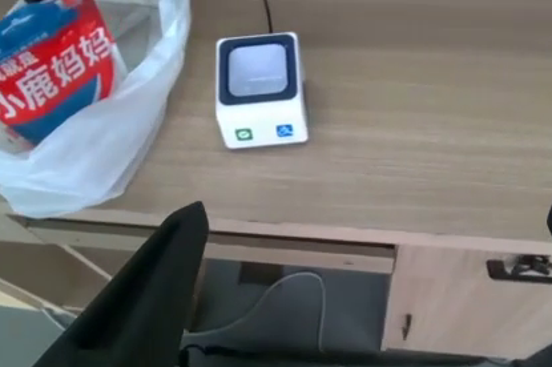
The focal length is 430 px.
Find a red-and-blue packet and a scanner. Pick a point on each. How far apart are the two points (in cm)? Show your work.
Red-and-blue packet: at (35, 79), depth ≈ 40.1 cm
Scanner: at (264, 129), depth ≈ 45.9 cm
Gap across the image ≈ 20.8 cm
Depth gap = 45.9 - 40.1 = 5.8 cm
Straight-line distance = √(gap across the image² + depth gap²) = √(20.8² + 5.8²) = 21.6 cm
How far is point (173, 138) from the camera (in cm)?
48.2
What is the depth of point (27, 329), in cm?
111.3
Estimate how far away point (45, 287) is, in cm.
97.7
